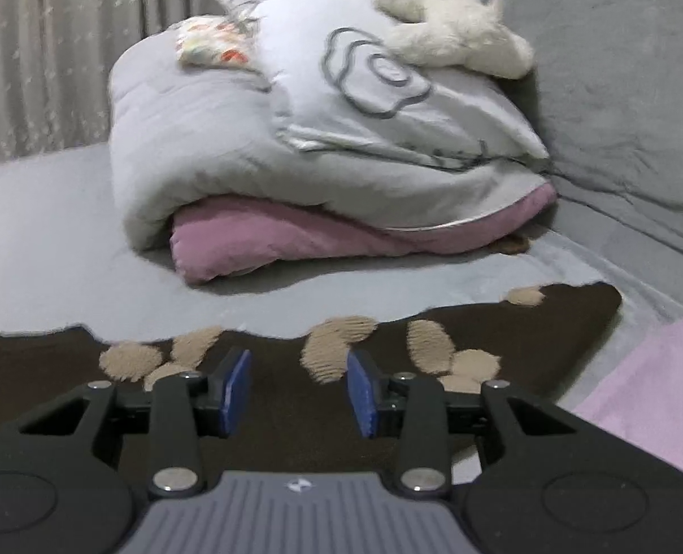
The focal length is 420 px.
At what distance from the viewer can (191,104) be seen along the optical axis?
0.448 metres

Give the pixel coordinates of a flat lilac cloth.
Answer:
(667, 408)

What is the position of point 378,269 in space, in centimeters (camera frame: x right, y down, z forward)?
(4.2, -0.8, 47.4)

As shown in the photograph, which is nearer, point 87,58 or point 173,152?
point 173,152

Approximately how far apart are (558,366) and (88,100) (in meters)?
2.339

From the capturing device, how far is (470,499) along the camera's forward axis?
5.3 centimetres

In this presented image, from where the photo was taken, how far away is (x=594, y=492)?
0.164 feet

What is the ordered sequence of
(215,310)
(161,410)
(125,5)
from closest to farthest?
(161,410) → (215,310) → (125,5)

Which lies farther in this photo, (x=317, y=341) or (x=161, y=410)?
(x=317, y=341)

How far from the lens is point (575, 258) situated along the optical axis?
0.480 meters

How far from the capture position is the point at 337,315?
39.9 centimetres

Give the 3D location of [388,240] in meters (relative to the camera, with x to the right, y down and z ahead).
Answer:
(0.054, -0.042, 0.481)

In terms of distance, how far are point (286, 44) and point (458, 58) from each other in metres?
0.219

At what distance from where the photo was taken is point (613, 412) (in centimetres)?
22.4

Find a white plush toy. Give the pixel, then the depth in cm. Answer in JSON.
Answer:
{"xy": [447, 23], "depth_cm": 47.0}

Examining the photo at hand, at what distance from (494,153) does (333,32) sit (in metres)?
0.256

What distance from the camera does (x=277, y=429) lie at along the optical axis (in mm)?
254

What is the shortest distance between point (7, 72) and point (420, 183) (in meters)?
2.335

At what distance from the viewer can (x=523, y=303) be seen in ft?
1.194
